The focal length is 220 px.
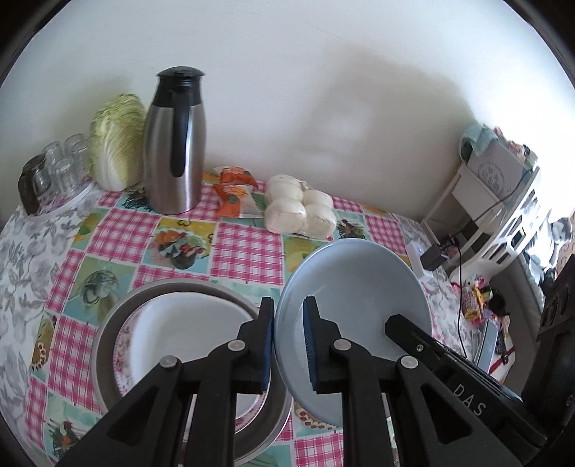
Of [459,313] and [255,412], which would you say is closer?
[255,412]

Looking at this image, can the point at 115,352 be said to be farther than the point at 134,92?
No

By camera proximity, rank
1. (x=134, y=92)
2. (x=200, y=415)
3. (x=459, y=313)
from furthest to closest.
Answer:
(x=459, y=313), (x=134, y=92), (x=200, y=415)

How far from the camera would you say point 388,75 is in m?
0.375

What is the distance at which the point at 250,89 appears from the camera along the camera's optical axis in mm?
400

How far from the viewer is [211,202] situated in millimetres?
450

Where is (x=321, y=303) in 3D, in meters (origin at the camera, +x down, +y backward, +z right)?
(0.039, -0.148, 0.024)

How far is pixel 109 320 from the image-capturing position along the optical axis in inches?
7.18

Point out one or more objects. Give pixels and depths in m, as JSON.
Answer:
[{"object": "blue bowl", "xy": [355, 283], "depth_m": 0.152}, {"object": "floral plate", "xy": [123, 345], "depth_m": 0.180}, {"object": "checked tablecloth", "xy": [244, 251], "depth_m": 0.387}, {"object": "metal basin", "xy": [107, 323], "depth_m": 0.179}]

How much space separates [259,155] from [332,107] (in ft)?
0.729

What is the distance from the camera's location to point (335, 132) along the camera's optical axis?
499 mm

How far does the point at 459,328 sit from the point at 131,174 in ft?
2.786

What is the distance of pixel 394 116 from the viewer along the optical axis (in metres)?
0.463

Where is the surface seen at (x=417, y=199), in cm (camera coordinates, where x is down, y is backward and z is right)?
(-17.1, -67.8, 47.0)

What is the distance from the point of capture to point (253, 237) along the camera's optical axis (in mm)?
414

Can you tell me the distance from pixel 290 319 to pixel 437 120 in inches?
27.17

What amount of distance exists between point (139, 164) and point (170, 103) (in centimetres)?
17.6

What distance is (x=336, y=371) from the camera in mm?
69
